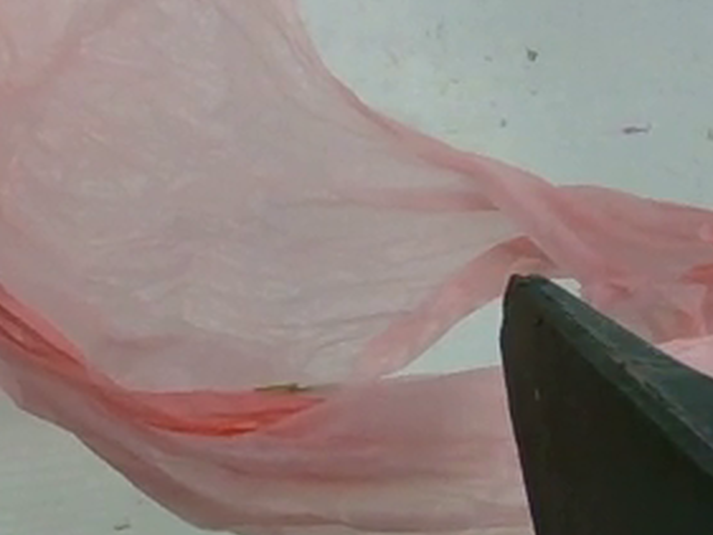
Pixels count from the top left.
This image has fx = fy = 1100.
Which has more distance from the camera: the point at column 595, row 515 or the point at column 331, row 219?

point at column 331, row 219

Quick one: the point at column 407, row 1 nearer the lens than the point at column 333, row 224? Return a boolean.

false

Would you say the point at column 323, row 277 sits under 0.2 meters away from the camera? Return a boolean.

false

